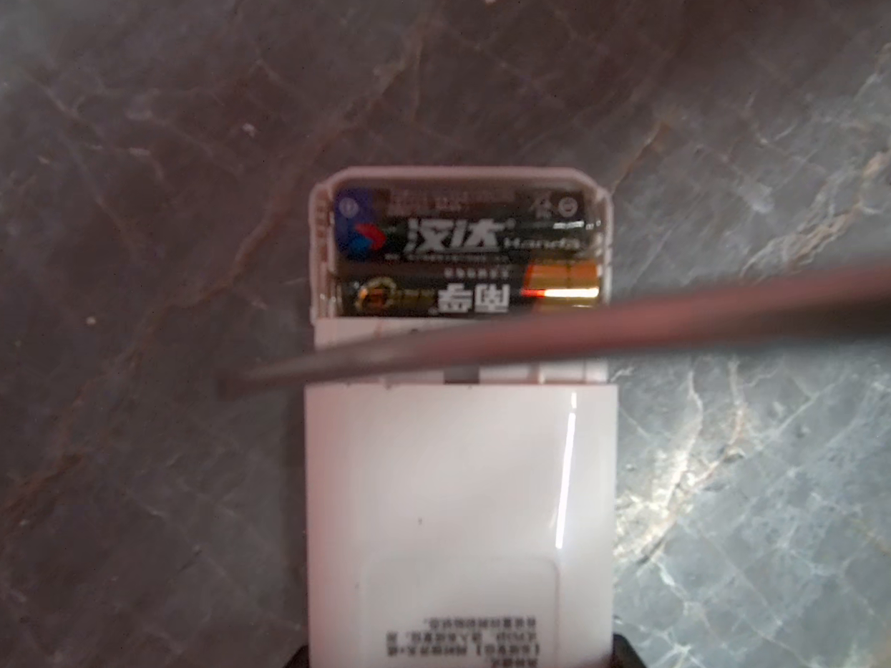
Give me the width of the battery @ (393, 224), please. Use mm. Just the number.
Answer:
13
longest dimension the battery @ (393, 224)
Use mm. Just the number.
Answer:
46
I'd like the distance from the camera to the battery @ (393, 224). Use mm. Just the number.
Answer:
84
